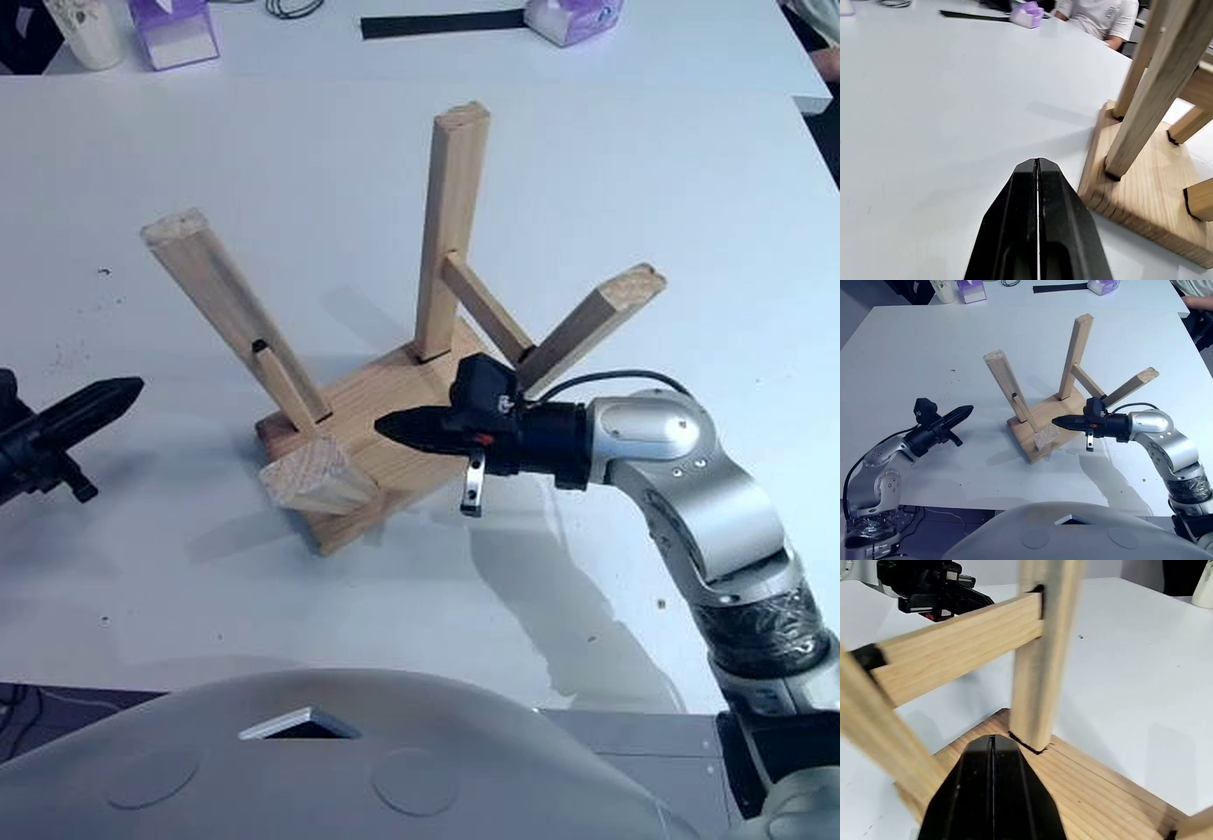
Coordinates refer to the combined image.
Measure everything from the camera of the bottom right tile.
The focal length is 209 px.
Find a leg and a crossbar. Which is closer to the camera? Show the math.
Leg: pixel (1045, 655), depth: about 14.2 cm
Crossbar: pixel (957, 644), depth: about 10.6 cm
Comparison: 10.6 < 14.2
Closer: crossbar
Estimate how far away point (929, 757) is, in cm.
13.3
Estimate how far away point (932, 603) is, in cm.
24.0
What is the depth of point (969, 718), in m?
0.257
